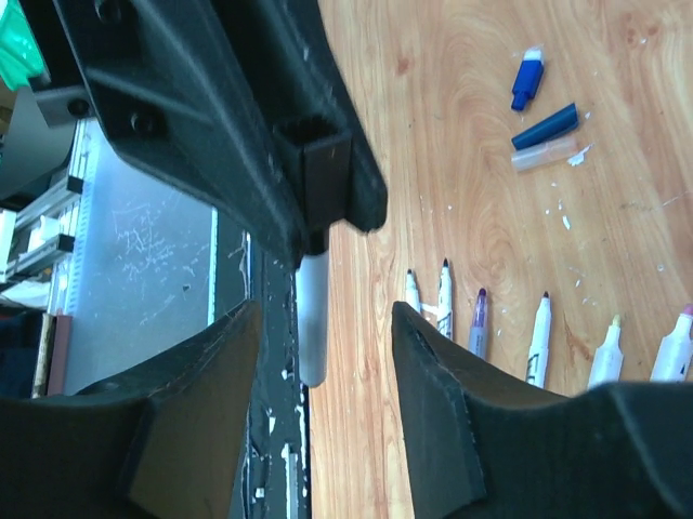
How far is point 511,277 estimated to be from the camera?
270mm

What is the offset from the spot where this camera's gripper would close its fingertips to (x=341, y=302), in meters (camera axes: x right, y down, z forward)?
(0.005, 0.018, 0.197)

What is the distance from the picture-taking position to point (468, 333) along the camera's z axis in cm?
27.7

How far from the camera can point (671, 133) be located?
0.234 metres

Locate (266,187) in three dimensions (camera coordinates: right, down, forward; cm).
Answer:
(-1.5, -1.4, 8.5)

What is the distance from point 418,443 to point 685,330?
0.191 m

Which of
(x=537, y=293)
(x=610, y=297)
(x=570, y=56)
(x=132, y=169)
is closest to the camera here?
(x=610, y=297)

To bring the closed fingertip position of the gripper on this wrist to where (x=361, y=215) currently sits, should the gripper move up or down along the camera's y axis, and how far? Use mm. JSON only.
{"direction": "up", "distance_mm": 29}

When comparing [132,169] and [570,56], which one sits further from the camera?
[132,169]

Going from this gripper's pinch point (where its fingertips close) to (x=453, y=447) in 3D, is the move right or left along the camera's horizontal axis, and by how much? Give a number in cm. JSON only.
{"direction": "right", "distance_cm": 2.3}

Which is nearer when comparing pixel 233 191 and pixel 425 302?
pixel 233 191

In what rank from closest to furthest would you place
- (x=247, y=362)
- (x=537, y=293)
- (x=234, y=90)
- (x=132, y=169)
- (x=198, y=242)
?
(x=234, y=90), (x=247, y=362), (x=537, y=293), (x=198, y=242), (x=132, y=169)

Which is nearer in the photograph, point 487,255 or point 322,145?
point 322,145

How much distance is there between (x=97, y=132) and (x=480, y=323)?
77.9cm

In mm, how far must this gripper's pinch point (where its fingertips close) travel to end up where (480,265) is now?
167

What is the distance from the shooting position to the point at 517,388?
7.4 cm

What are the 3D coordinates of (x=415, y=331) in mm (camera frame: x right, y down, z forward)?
(19, 20, 111)

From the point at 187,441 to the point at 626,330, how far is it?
0.236m

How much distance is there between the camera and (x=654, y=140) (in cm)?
23.8

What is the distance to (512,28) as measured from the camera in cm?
30.8

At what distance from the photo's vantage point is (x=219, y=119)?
3.45 inches

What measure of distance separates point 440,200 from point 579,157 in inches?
3.71

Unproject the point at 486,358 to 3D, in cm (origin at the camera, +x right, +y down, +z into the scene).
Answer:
(9.1, 6.5, 26.8)

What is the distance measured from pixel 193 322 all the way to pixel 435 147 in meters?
0.312

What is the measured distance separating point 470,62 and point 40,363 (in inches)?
26.46

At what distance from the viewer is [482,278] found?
0.281 m

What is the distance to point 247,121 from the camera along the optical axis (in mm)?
86
